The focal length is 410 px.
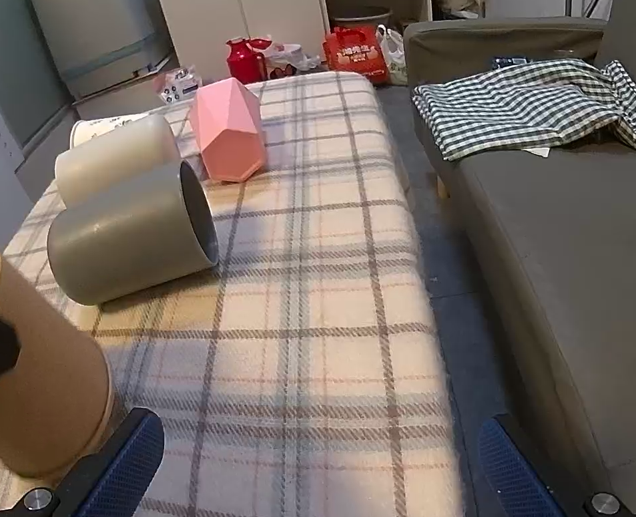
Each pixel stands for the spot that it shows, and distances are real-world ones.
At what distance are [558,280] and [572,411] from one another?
0.178 meters

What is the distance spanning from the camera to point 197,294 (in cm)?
25.3

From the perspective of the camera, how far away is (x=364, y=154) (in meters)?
0.336

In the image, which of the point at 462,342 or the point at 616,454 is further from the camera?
the point at 462,342

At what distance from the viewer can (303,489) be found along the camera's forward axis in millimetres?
158

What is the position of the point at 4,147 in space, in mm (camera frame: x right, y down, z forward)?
(-1231, -471, 1237)

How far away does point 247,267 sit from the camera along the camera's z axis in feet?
0.863

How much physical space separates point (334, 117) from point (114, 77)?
1745 millimetres

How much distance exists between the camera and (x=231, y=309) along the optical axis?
0.789 ft

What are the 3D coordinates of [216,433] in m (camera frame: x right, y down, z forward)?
(-0.050, 0.085, 0.184)

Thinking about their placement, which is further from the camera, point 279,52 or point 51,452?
point 279,52

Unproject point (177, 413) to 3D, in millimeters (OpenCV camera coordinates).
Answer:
(-74, 80, 195)

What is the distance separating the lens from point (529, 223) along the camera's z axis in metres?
0.544

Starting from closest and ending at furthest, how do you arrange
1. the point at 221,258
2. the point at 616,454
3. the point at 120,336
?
the point at 120,336, the point at 221,258, the point at 616,454

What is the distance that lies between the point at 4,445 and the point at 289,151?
31.2 cm

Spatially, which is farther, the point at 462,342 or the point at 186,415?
the point at 462,342

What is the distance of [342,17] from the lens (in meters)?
1.658

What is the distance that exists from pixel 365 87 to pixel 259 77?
48.73 inches

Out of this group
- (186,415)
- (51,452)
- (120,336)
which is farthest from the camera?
(120,336)

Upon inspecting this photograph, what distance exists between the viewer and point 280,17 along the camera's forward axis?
1612 millimetres

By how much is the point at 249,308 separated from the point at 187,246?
52 mm

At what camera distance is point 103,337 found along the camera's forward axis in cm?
24.1

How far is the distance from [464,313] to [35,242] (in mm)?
743
